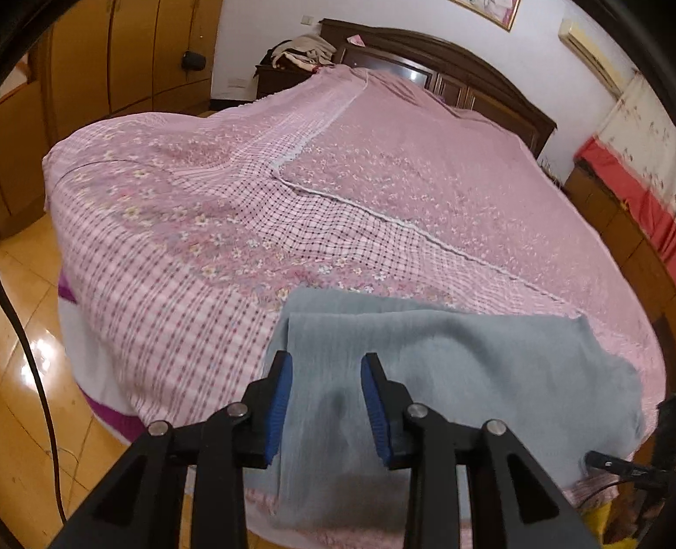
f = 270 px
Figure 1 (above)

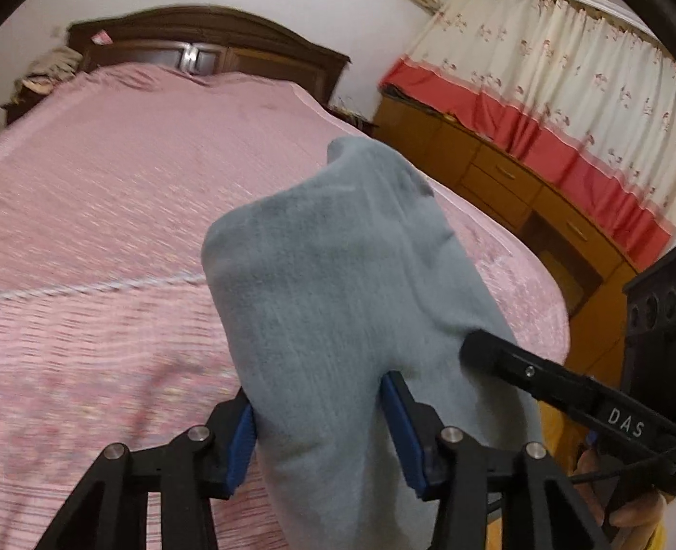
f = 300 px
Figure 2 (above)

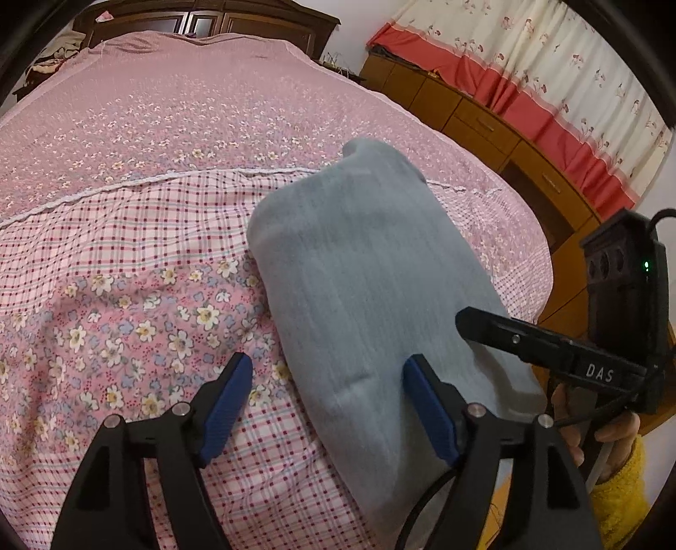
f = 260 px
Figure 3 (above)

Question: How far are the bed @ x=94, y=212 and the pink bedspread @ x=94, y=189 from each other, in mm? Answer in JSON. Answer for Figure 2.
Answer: {"value_mm": 70}

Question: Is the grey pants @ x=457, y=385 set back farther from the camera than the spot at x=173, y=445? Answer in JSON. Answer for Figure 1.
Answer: {"value": true}

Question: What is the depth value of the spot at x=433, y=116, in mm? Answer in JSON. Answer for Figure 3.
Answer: {"value_mm": 1433}

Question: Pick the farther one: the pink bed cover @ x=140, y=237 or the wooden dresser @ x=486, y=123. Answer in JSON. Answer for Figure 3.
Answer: {"value": "wooden dresser"}

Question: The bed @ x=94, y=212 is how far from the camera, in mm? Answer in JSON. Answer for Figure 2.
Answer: {"value_mm": 254}

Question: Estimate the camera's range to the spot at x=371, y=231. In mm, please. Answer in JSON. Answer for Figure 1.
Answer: {"value_mm": 246}

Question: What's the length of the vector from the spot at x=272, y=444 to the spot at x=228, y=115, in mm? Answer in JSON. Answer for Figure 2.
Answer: {"value_mm": 961}

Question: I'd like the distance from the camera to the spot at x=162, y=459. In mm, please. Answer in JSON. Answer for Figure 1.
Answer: {"value_mm": 46}

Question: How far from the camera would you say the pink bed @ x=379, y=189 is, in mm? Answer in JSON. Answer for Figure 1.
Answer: {"value_mm": 312}

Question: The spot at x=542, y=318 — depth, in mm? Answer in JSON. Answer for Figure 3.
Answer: {"value_mm": 1052}

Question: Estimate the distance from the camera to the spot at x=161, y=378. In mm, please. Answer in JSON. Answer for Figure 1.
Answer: {"value_mm": 108}

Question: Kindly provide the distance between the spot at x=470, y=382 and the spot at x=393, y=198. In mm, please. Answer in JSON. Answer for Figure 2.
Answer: {"value_mm": 116}

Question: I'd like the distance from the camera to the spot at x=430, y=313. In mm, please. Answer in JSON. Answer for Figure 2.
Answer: {"value_mm": 158}

